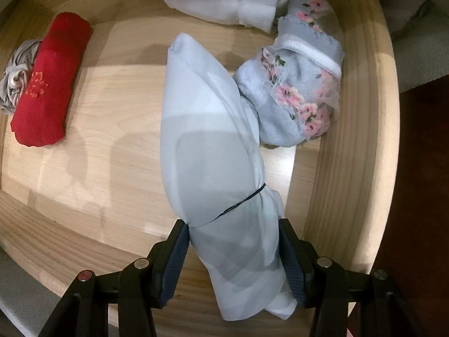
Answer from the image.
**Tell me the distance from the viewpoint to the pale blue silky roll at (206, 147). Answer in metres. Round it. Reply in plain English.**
The estimated depth of the pale blue silky roll at (206, 147) from the camera is 0.08 metres.

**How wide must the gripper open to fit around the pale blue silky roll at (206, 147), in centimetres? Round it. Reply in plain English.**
A grasp on the pale blue silky roll at (206, 147) requires a jaw opening of about 5 centimetres.

